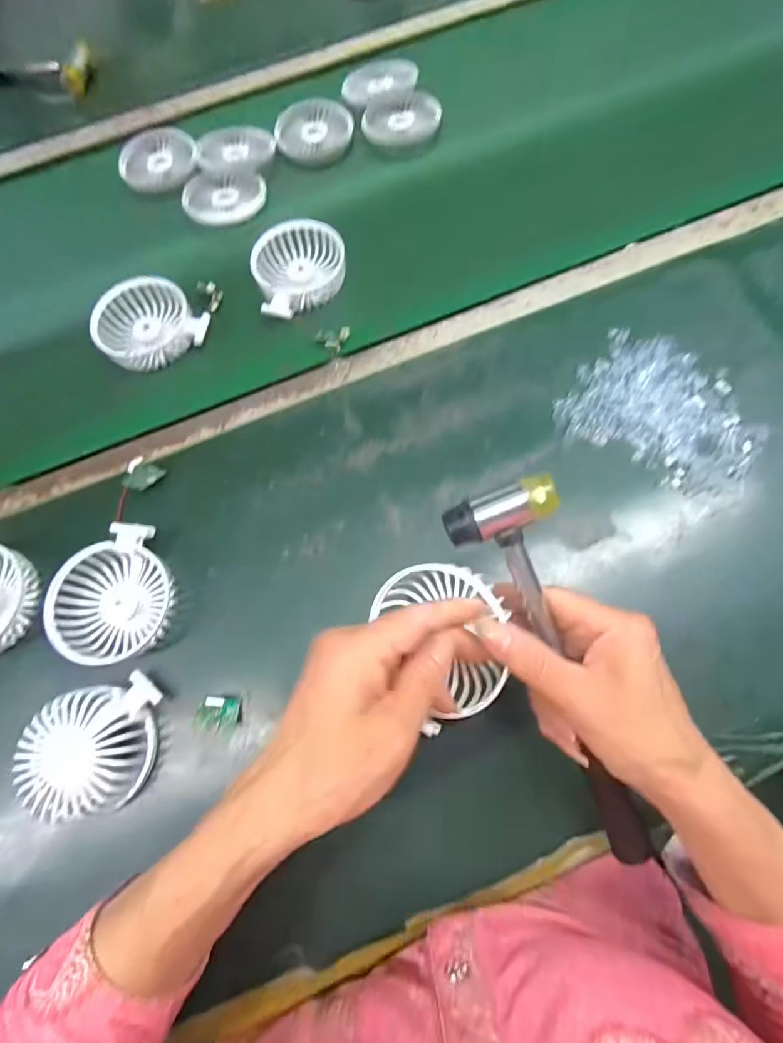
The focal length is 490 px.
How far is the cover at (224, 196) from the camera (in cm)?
52.9
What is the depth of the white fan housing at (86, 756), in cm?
34.3
